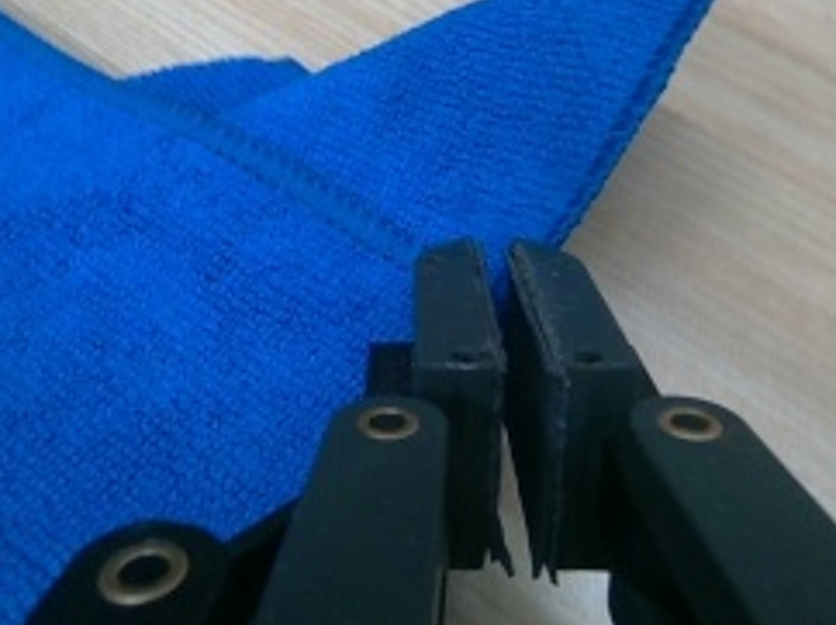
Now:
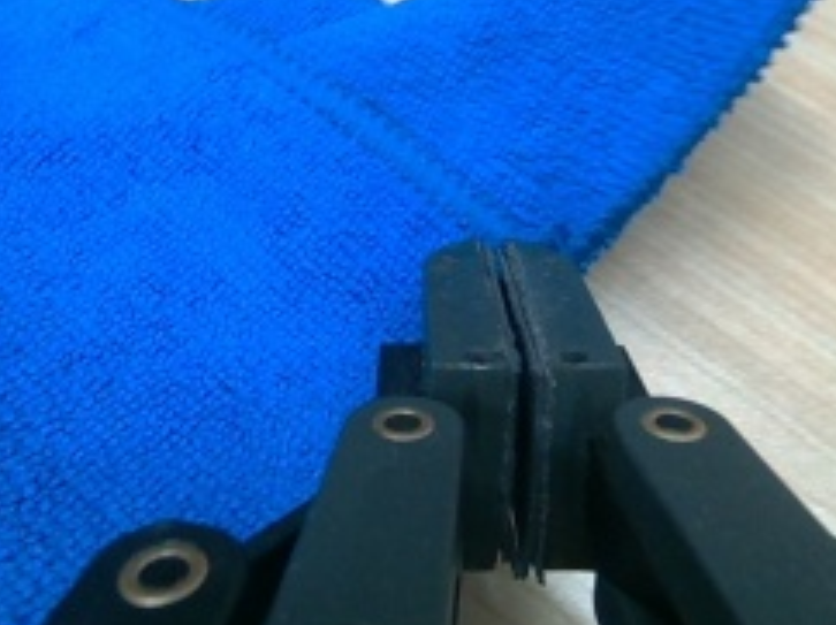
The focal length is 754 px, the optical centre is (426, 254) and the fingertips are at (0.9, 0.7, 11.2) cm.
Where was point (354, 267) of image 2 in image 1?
[280, 298]
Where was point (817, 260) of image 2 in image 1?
[707, 287]
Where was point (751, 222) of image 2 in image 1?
[647, 255]
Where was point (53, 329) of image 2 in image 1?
out of view
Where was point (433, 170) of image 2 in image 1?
[356, 212]
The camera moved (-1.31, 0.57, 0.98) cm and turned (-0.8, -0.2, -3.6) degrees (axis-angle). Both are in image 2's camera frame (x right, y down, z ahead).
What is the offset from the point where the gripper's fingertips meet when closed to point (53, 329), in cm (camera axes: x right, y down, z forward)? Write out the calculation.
In image 1: out of view, so can't triangulate
Depth ≈ 9.9 cm
Right of the camera = (x − centre x) × depth / focal length = (53 − 426) × 9.9 / 754 = -4.9 cm
Down from the camera = (y − centre y) × depth / focal length = (329 − 254) × 9.9 / 754 = 1.0 cm
Offset = (right, down, depth) − fingertips = (-4.9, 1.0, 9.9) − (0.9, 0.7, 11.2) = (-5.8, 0.3, -1.3) cm
Would the fingertips close on that exact spot? no
